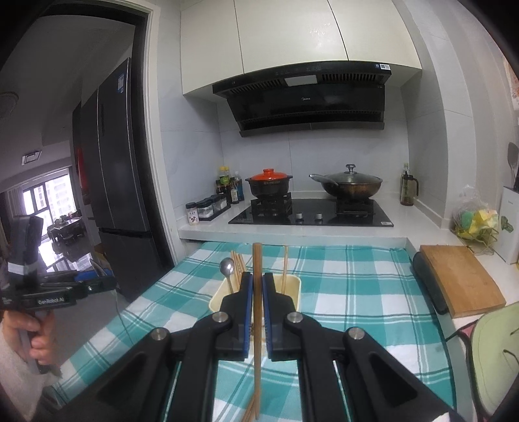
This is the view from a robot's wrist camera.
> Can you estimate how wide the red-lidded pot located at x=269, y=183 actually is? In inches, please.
About 7.9in across.
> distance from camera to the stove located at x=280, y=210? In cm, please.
Around 98.5cm.
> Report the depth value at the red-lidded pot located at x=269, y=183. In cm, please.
The camera is 95.1cm from the red-lidded pot located at x=269, y=183.
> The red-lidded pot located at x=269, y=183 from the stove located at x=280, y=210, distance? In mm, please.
About 141mm apart.
